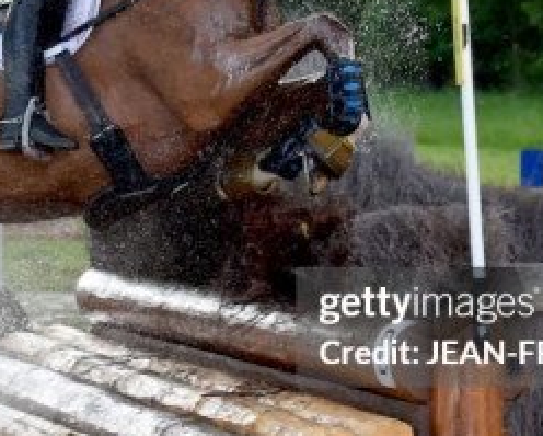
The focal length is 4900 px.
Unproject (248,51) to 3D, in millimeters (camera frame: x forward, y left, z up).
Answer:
(13357, 63, 453)

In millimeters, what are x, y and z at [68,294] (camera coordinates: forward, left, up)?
(25036, 1034, -392)

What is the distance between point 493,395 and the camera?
11673 mm

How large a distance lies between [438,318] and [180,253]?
3366 mm

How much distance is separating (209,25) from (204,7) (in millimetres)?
88

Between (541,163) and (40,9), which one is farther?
(541,163)

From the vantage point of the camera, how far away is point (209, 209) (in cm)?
1429

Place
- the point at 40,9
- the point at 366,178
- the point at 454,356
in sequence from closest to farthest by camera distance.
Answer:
1. the point at 454,356
2. the point at 40,9
3. the point at 366,178

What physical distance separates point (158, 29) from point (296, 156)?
0.55 meters

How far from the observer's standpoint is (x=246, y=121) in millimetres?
13727

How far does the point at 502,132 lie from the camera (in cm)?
5539

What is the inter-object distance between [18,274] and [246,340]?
13129 millimetres

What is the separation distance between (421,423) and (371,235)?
10.3 ft

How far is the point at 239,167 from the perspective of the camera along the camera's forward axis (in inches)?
549

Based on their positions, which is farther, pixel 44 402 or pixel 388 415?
pixel 44 402

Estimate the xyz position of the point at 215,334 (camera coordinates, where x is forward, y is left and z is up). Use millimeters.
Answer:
(13835, 157, -327)

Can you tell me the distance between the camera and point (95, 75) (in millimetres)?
13816

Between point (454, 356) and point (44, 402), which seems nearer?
point (454, 356)

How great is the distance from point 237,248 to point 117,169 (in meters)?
0.48

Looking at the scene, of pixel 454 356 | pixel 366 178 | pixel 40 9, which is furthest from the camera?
pixel 366 178

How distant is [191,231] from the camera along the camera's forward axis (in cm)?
1476

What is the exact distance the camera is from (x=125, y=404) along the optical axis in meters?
13.5

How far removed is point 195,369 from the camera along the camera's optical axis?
545 inches
